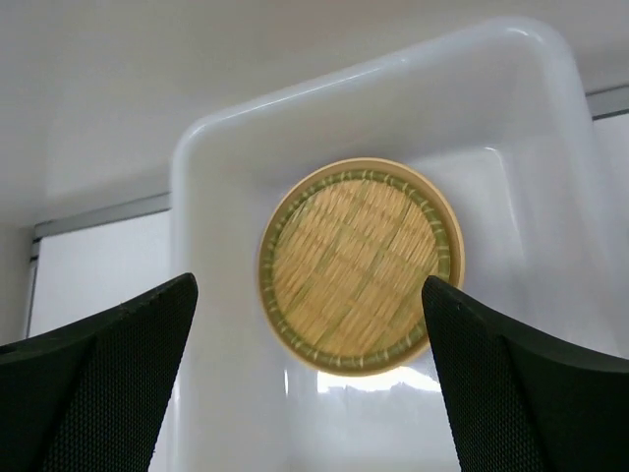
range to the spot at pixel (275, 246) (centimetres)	38.8
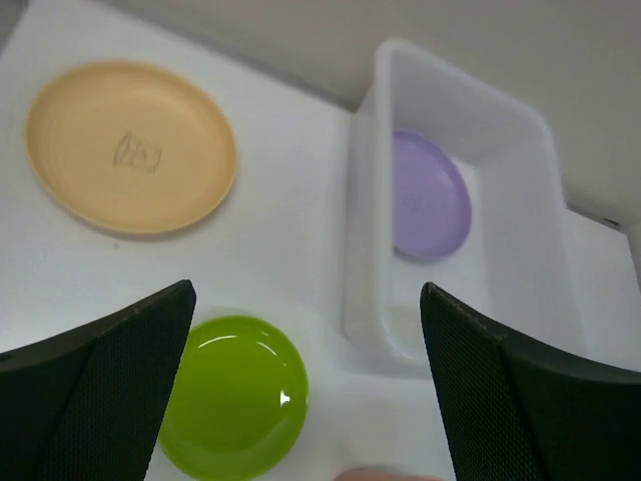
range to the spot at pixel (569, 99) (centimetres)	57.1
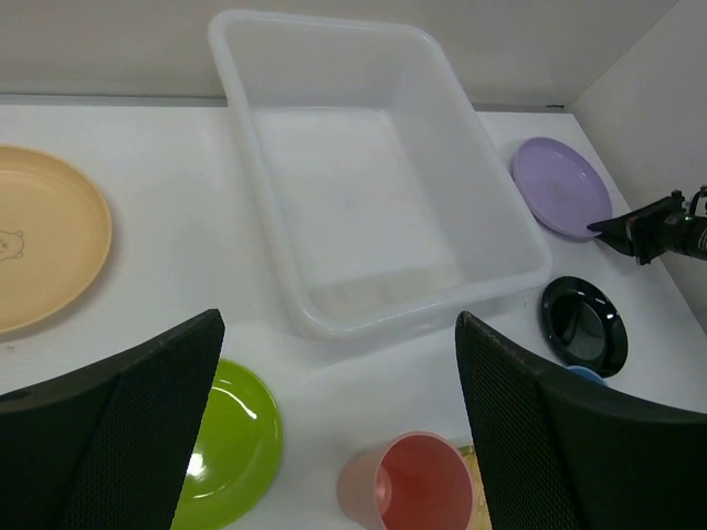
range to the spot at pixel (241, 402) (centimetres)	41.9
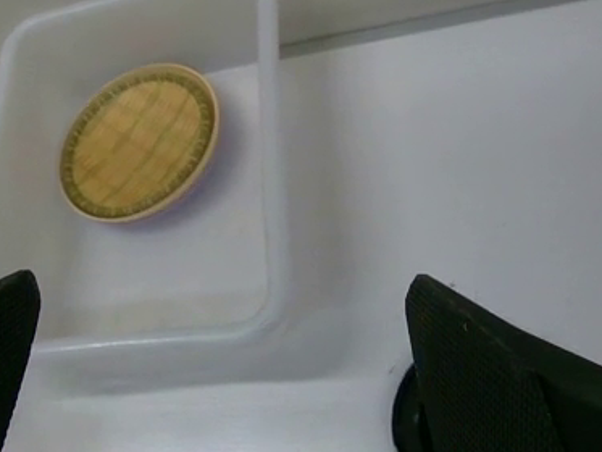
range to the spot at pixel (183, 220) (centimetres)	65.6
